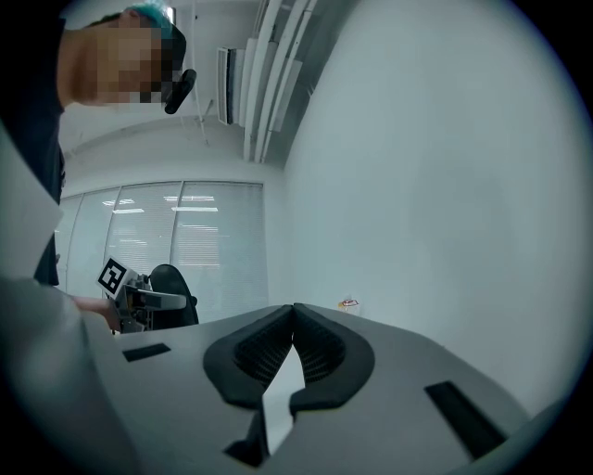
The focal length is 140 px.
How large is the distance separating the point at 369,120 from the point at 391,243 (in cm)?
53.6

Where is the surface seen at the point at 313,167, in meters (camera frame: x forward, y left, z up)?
(1.034, -0.156, 0.533)

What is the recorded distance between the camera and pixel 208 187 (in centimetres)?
168.2

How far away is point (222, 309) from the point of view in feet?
4.356

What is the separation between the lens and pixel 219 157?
1834mm

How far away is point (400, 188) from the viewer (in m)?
0.383

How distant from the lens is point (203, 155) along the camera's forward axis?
1766 mm

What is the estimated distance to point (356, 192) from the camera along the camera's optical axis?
1.956 feet

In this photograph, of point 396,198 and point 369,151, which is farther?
point 369,151

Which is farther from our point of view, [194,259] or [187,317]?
[194,259]

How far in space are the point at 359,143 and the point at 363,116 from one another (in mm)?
137

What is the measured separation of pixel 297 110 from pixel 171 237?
88.15 inches

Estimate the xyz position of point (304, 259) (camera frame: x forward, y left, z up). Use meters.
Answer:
(1.178, -0.090, -0.205)

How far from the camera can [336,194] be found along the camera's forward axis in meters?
0.746

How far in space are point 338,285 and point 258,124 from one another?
1.922 metres

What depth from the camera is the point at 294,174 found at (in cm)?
152.0

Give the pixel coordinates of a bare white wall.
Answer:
(435, 186)

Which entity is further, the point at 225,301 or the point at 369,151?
the point at 225,301
